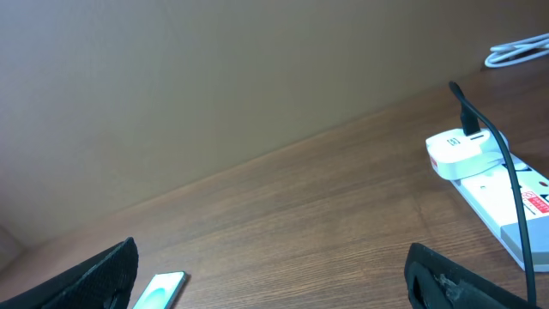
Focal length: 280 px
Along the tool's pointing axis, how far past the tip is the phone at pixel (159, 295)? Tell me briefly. Roughly 19.5 centimetres ahead of the tips.
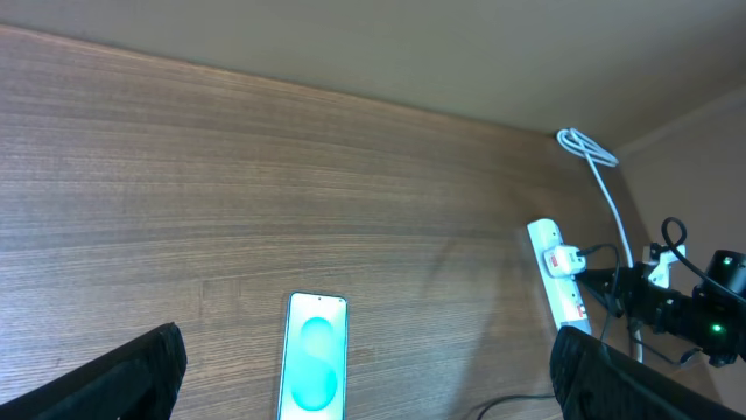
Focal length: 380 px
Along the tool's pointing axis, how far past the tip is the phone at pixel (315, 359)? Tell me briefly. Roughly 22.3 centimetres ahead of the tips.
